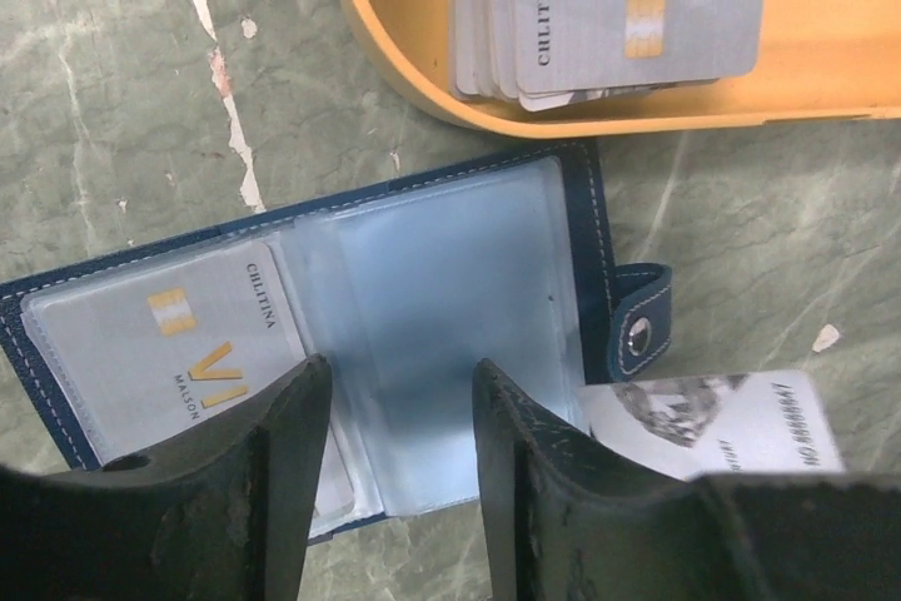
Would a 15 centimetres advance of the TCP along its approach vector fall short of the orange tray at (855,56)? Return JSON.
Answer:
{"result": false}
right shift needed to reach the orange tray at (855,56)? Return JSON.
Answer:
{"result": true}
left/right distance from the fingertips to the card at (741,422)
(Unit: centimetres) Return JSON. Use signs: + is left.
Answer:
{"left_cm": -7.7}
